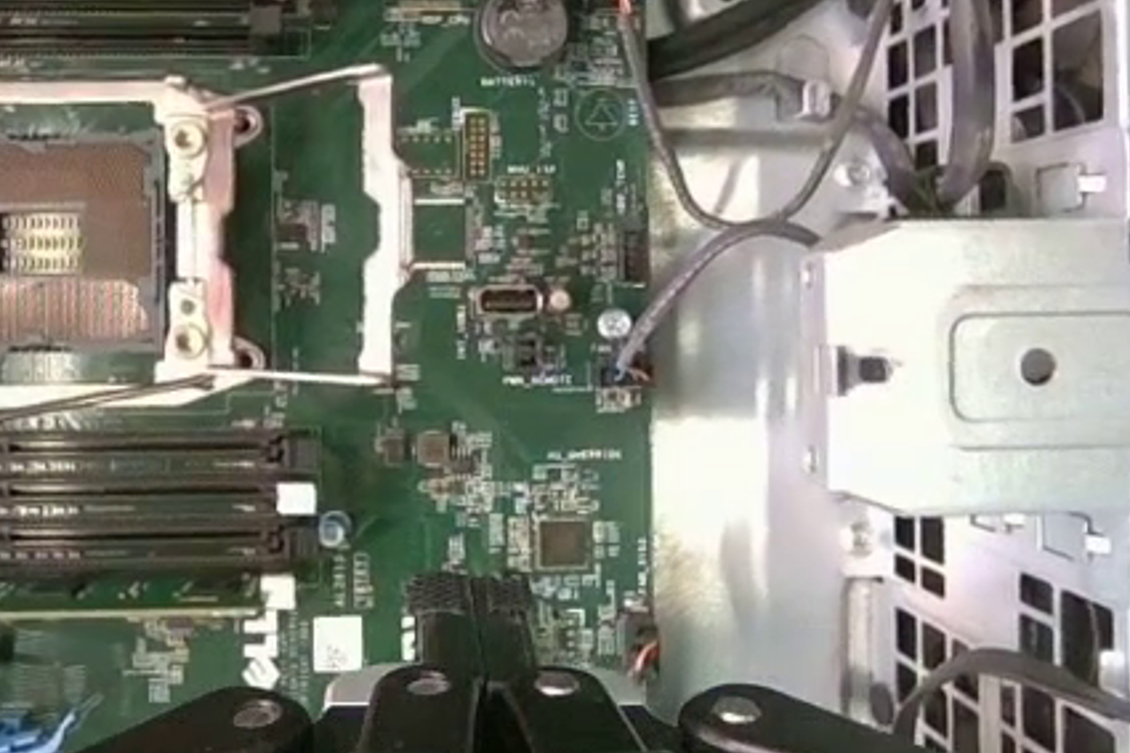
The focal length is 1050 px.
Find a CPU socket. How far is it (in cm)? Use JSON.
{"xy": [6, 235], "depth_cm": 24.3}
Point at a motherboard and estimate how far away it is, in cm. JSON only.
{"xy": [147, 288], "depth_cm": 24.2}
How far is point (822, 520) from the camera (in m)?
0.272
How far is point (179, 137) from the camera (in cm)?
24.1
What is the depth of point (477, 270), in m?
0.250
